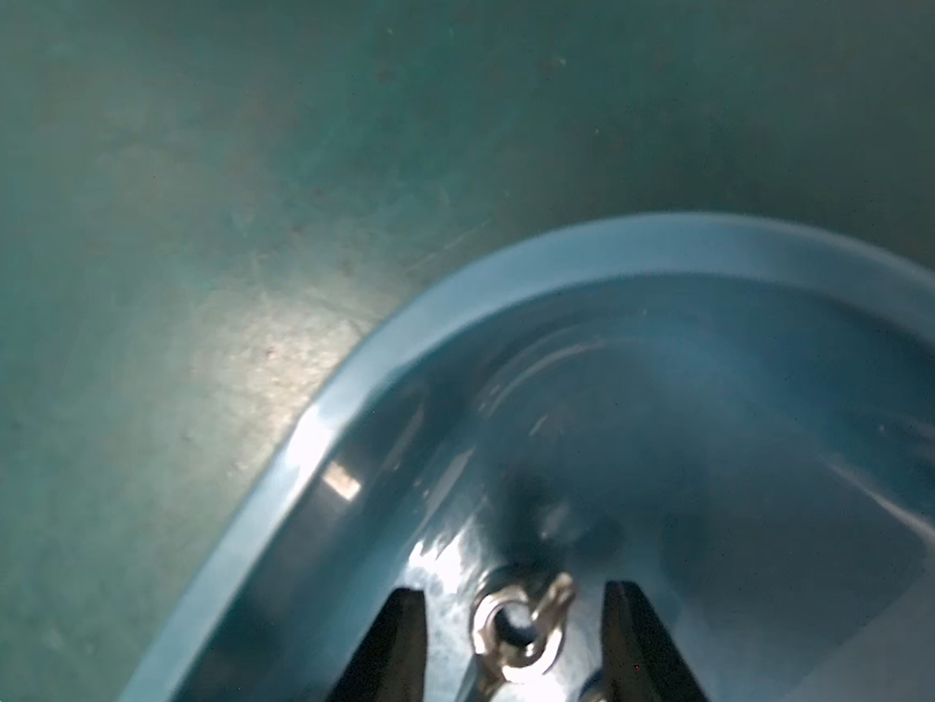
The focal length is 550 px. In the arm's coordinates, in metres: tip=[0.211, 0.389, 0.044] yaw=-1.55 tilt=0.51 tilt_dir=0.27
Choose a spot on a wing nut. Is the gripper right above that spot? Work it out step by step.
Wing nut: pixel (510, 632)
Where the gripper would land: (515, 565)
Gap right in the image ≈ 0.000 m
Gap up in the image ≈ -0.014 m
Image right, in the arm's axes = (cos(yaw), sin(yaw)) = (cos(-1.55), sin(-1.55)) = (0.021, -1.000)
Image up, in the arm's axes = (-sin(yaw), cos(yaw)) = (1.000, 0.021)
Move = gap right * image right + gap up * image up = 0.000 * (0.021, -1.000) + (-0.014) * (1.000, 0.021) = (-0.014, 0.000) m
Goal = tip + move = (0.211, 0.389) + (-0.014, 0.000) = (0.197, 0.389) m
Distance to move = sqrt((-0.014)^2 + 0.000^2) = 0.014 m
Lined up (within 0.02 m)? 0.014 < 0.02, so yes
